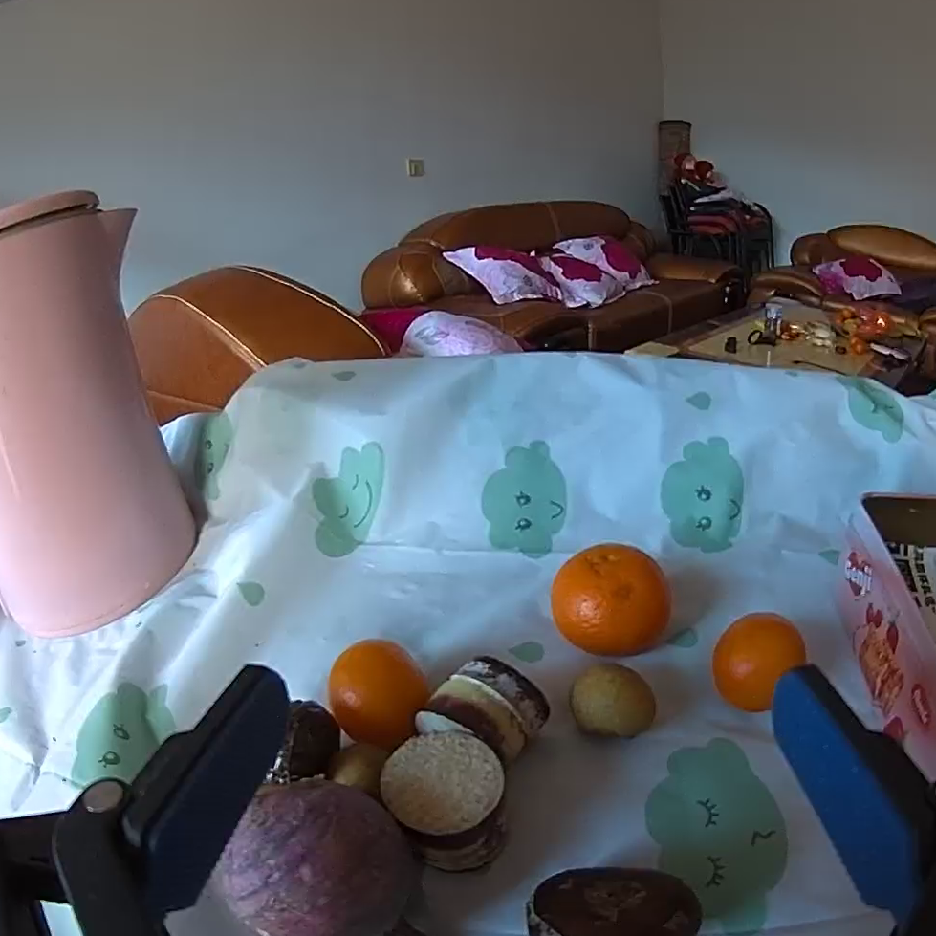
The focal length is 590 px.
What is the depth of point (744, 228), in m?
3.52
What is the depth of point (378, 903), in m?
0.11
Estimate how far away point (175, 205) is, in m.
1.73
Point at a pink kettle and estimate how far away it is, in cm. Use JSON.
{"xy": [64, 408], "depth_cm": 21.3}
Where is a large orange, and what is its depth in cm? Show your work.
Position in the image: (611, 598)
Edges: (551, 599), (670, 599)
Span in pixels = 670 - 551 = 119 px
Real span: about 4.5 cm
Depth = focal length * real span / span in pixels = 590 * 4.5 / 119 = 22.3 cm
